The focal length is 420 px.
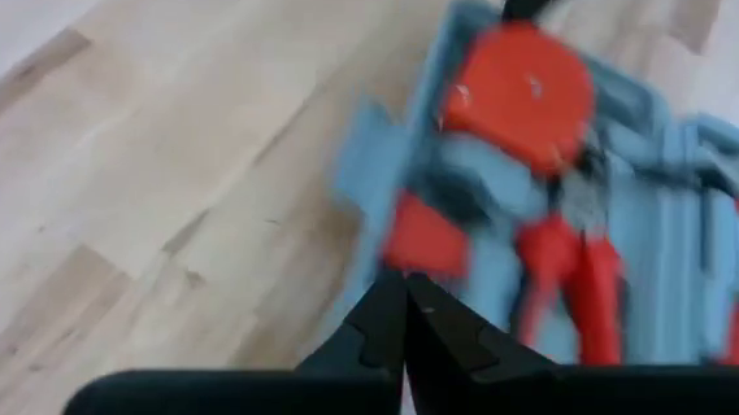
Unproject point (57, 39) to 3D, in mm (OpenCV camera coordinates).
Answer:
(-126, -68, 169)

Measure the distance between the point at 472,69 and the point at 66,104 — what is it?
0.162 metres

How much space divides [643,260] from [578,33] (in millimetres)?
145

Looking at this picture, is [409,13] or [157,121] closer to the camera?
[157,121]

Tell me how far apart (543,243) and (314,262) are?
3.61 inches

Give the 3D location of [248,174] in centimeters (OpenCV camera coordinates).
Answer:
(-4.9, -1.3, 17.1)

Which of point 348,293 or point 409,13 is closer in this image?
point 348,293

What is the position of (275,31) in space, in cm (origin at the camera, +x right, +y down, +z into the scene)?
(-4.4, -8.2, 19.7)

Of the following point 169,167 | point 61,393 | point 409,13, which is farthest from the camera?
point 409,13

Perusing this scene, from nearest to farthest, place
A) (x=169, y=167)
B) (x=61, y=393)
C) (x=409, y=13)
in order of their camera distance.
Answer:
(x=61, y=393)
(x=169, y=167)
(x=409, y=13)

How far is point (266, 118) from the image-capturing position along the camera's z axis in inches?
7.13

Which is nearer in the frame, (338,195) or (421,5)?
(338,195)

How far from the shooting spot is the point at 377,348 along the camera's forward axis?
2.49 inches

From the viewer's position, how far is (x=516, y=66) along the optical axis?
0.595ft

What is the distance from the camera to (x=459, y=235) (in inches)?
6.47

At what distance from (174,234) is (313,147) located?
6.6cm

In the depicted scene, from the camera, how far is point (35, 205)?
5.80 inches

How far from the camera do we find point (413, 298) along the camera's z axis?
0.084m

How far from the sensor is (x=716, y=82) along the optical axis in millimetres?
269

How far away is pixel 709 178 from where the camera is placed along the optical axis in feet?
0.670

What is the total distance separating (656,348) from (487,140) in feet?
0.351

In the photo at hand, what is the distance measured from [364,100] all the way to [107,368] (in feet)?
0.480

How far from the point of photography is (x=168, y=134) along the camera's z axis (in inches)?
6.61
